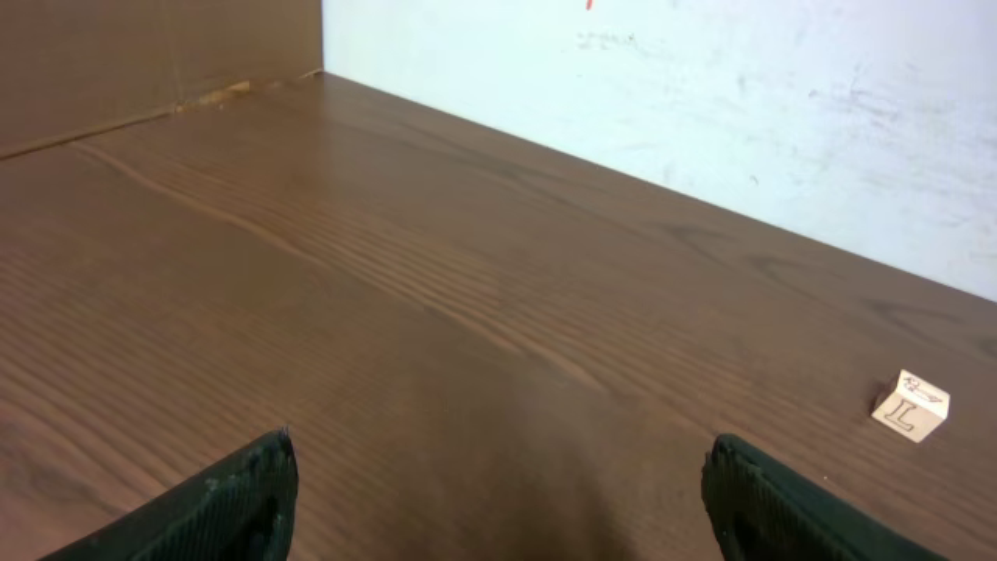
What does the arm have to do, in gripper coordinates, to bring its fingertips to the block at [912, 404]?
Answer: Right: 26.7 centimeters, down: 14.3 centimeters and forward: 18.8 centimeters
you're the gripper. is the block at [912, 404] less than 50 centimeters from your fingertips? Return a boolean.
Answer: True
